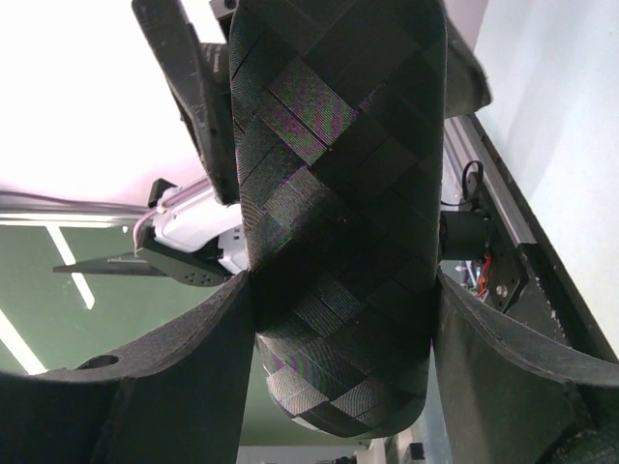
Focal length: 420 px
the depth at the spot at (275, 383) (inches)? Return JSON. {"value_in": 5.7}
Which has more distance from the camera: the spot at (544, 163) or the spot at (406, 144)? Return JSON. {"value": "spot at (544, 163)"}
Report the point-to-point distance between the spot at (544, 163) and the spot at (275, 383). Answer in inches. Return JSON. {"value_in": 14.6}
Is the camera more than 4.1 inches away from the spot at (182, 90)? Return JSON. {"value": true}
